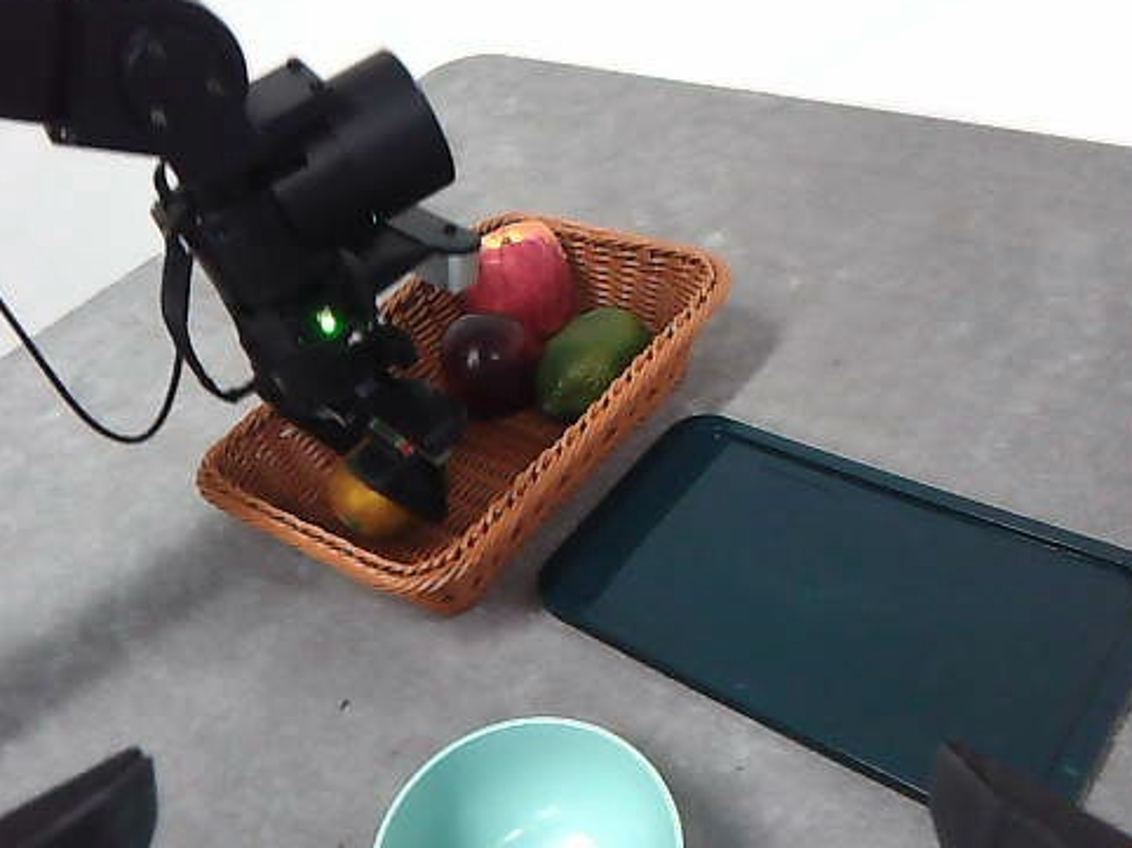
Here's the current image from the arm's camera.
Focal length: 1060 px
the tray near (853, 600) estimated length: 10.6 in
Distance (the tray near (853, 600), the desk near (900, 247)): 11.9 in
closer to viewer the desk near (900, 247) vs the tray near (853, 600): The tray
